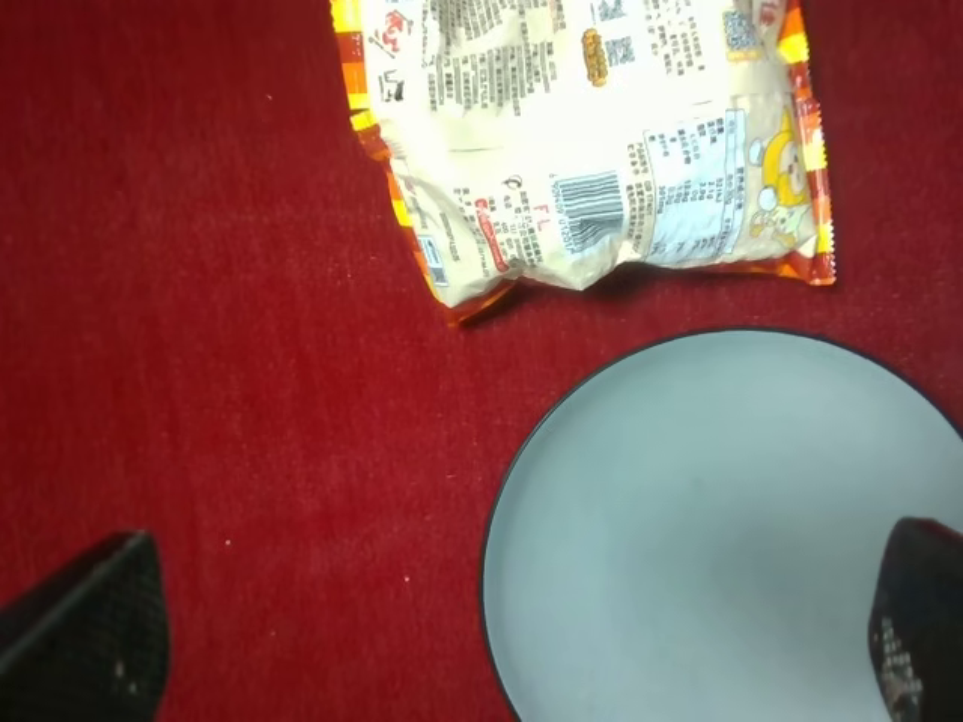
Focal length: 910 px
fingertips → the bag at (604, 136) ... 25.8 centimeters
